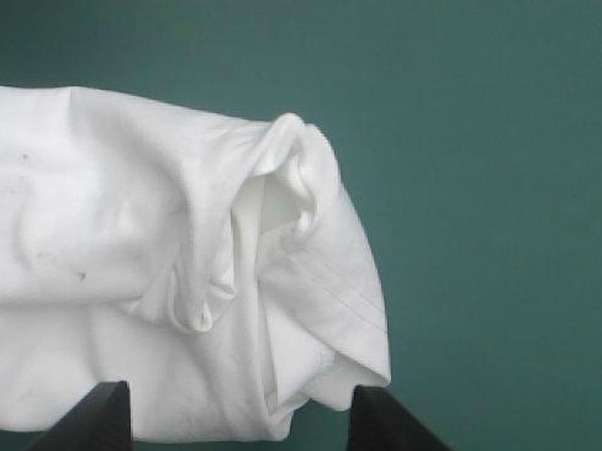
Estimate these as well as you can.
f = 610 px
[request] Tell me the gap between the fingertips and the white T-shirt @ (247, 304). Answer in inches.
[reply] About 3.7 in.
